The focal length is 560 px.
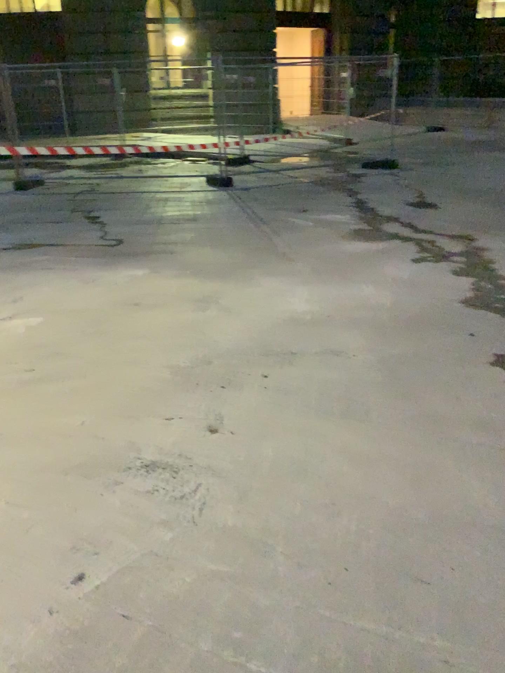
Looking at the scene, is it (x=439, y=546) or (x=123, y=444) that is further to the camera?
(x=123, y=444)

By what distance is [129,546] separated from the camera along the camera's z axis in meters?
1.91

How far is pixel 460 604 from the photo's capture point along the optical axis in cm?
169

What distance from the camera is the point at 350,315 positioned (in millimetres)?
3898

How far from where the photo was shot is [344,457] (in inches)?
93.8

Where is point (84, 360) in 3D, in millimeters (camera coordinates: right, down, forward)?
(-993, 184, 3318)

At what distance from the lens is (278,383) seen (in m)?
3.00

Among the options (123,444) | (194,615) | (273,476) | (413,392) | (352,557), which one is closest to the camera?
(194,615)

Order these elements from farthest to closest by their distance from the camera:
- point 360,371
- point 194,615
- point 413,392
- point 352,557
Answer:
1. point 360,371
2. point 413,392
3. point 352,557
4. point 194,615

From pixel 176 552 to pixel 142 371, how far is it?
1439 mm

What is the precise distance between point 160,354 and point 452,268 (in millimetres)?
2783

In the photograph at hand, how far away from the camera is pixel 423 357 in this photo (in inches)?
129

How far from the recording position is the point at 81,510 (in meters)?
2.09

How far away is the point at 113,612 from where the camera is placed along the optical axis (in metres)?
1.67

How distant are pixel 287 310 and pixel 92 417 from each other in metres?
1.77

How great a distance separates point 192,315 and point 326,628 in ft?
8.59

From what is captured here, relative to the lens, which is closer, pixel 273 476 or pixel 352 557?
pixel 352 557

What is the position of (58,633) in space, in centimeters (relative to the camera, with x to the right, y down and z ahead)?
(-56, 88, 161)

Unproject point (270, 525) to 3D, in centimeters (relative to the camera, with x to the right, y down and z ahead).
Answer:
(7, 71, 201)

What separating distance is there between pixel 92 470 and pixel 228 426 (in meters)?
0.64

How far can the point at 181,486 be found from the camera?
221 cm

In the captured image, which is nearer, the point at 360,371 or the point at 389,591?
the point at 389,591

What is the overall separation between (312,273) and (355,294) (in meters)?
0.63
